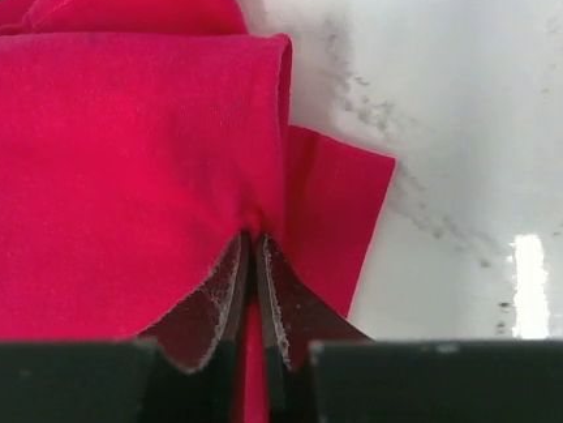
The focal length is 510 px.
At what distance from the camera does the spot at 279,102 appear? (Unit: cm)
13.5 centimeters
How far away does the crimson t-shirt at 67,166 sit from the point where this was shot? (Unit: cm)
15.0 centimeters
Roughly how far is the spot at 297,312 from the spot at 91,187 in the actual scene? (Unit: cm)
8.9 centimeters
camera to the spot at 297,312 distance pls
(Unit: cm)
9.2 centimeters
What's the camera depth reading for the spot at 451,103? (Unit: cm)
13.7 centimeters
